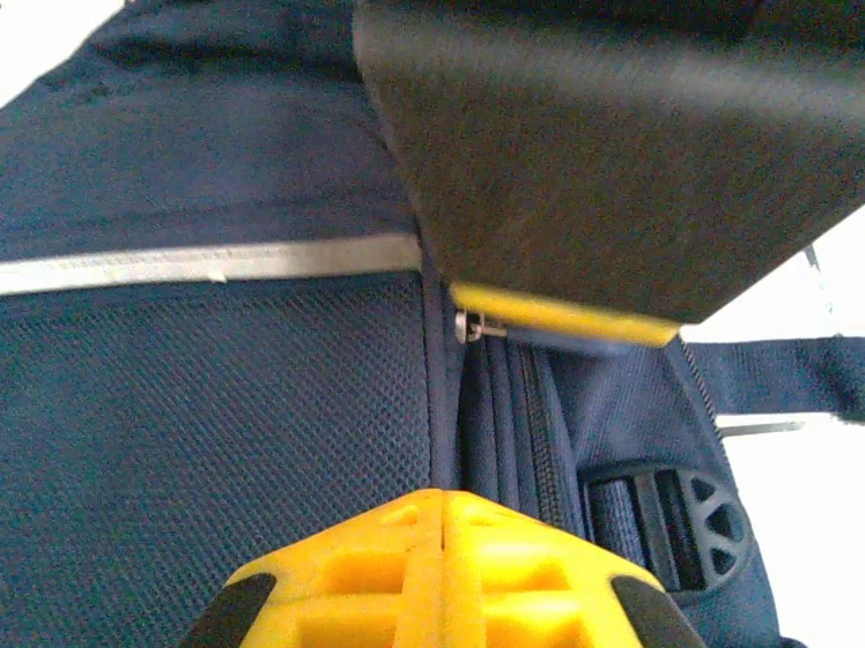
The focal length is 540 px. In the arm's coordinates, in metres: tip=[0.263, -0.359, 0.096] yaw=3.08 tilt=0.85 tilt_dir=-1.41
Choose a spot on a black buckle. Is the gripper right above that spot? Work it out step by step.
Black buckle: pixel (676, 519)
Spot straight below the gripper: (466, 523)
Error right in the image ≈ 0.046 m
Error up in the image ≈ 0.001 m
Image right, in the arm's axes = (cos(yaw), sin(yaw)) = (cos(3.08), sin(3.08)) = (-0.998, 0.062)
Image up, in the arm's axes = (-sin(yaw), cos(yaw)) = (-0.062, -0.998)
Move = error right · image right + error up · image up = 0.046 · (-0.998, 0.062) + 0.001 · (-0.062, -0.998) = (-0.046, 0.002) m
New position = tip + move = (0.263, -0.359) + (-0.046, 0.002) = (0.217, -0.357) m
Length of the move = √((-0.046)² + 0.002²) = 0.046 m
Lined up (within 0.02 m)? 0.046 ≥ 0.02, so no
